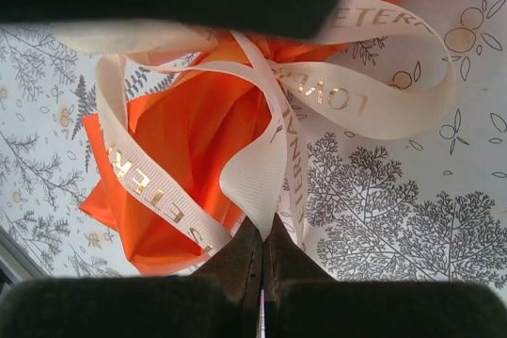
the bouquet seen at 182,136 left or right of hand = Left.
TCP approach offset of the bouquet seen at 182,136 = 2.8 centimetres.
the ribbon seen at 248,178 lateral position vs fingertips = 0.5 centimetres left.
